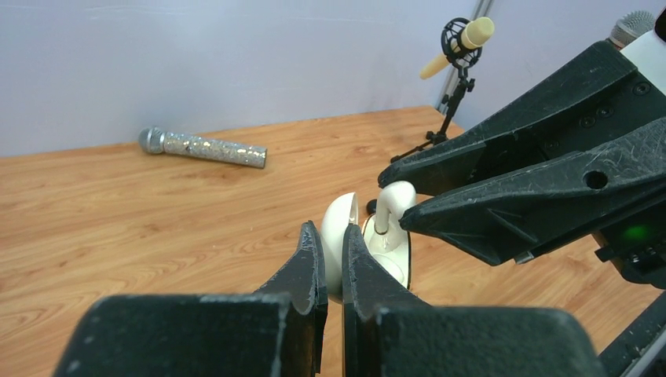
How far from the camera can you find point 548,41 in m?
0.789

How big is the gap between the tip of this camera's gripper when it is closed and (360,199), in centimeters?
50.3

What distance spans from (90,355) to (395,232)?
13.0cm

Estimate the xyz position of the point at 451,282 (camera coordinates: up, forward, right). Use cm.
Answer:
(-14.4, 53.9, 17.8)

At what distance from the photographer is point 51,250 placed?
45.1 centimetres

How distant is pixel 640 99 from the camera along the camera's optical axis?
0.140m

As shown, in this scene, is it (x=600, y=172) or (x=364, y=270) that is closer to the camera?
(x=364, y=270)

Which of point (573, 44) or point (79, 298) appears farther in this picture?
point (573, 44)

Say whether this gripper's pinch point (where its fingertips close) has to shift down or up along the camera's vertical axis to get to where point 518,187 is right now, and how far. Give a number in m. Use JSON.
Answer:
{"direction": "up", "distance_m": 0.019}

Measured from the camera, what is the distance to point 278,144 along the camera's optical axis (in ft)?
2.419

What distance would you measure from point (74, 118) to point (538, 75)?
988mm

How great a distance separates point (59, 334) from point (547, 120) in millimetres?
504

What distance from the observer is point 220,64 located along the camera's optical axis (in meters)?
0.648

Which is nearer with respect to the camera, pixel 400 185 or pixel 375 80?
pixel 400 185

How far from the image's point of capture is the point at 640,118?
0.455ft

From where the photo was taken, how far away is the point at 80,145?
60.8cm

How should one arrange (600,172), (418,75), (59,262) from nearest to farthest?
(600,172) < (59,262) < (418,75)

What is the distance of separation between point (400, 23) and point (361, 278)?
0.845m

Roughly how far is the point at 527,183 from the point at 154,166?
2.067 ft

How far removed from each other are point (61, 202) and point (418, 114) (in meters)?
0.847

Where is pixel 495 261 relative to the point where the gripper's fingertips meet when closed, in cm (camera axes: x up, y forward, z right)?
(-2.0, 3.1, 8.5)

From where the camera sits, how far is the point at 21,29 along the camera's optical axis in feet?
1.560

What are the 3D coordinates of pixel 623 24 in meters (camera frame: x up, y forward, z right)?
(0.248, 0.499, 0.423)

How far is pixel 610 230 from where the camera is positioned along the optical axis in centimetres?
15.4

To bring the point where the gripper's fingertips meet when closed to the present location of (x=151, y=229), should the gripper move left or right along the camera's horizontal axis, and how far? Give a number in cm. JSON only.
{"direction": "left", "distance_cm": 28.0}

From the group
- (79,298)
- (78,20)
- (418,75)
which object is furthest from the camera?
(418,75)

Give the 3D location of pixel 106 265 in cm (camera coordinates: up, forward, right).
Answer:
(-9.8, 45.0, -31.2)
